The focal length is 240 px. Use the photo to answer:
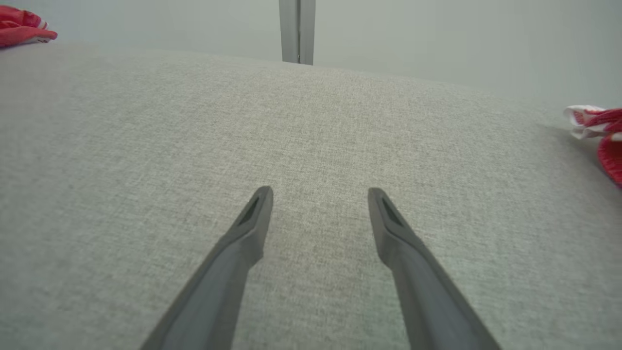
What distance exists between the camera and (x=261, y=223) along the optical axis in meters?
0.09

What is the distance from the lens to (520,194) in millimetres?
136

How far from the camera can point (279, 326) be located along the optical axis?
0.09m

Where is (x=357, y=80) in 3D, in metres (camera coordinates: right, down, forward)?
(0.048, -0.093, 0.240)

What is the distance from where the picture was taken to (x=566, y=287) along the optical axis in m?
0.10

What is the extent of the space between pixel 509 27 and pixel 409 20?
19.3 centimetres

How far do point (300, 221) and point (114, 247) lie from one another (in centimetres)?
8.3

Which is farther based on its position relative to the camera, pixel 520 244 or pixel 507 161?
pixel 507 161

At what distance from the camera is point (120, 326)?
0.08 meters

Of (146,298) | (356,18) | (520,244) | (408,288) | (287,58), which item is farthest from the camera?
(287,58)

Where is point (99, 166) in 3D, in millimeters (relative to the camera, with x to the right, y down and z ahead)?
(-122, -4, 136)

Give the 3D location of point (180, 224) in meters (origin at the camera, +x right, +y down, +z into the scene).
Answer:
(-0.061, 0.024, 0.111)

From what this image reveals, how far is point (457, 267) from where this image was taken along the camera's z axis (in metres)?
0.10

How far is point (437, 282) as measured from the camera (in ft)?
0.21

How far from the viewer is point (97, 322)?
83 millimetres

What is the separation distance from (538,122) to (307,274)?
23.8 centimetres

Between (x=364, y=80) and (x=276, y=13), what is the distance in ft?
1.28

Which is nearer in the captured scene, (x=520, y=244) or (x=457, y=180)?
(x=520, y=244)

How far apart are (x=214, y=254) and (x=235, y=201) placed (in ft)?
0.17

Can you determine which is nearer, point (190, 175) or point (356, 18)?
point (190, 175)

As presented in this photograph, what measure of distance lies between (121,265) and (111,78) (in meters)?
0.21

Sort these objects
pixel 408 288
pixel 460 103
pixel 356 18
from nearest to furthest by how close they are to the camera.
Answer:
pixel 408 288, pixel 460 103, pixel 356 18

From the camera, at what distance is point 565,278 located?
0.10m
